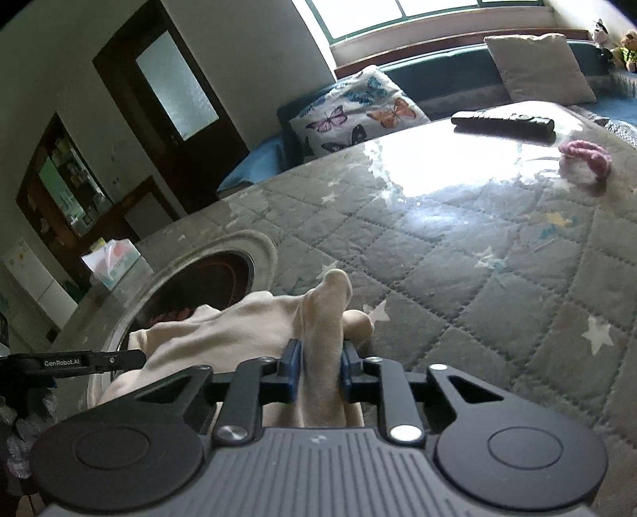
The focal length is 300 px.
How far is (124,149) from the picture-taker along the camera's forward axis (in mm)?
2047

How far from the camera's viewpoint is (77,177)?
234.5 cm

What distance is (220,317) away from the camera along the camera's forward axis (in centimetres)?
22.7

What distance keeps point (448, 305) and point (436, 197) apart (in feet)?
0.452

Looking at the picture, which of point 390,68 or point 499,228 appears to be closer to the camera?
point 499,228

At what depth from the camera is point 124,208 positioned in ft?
6.619

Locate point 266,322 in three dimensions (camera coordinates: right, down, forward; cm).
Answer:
(-3.6, 3.2, 20.6)

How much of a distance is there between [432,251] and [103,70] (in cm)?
290.9

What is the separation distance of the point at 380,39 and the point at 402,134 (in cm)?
208.3

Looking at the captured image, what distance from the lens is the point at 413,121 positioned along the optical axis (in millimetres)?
1252

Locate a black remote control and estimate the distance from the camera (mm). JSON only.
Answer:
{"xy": [503, 121], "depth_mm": 305}

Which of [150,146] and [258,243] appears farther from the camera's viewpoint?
[150,146]

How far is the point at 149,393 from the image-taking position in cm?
7.0

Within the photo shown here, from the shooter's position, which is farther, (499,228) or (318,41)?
(318,41)

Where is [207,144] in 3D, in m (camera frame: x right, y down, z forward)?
(-0.913, -1.087, 2.152)

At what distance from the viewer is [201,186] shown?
7.890 ft

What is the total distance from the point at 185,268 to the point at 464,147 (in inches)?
16.93

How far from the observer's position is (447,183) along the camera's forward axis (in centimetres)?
27.7
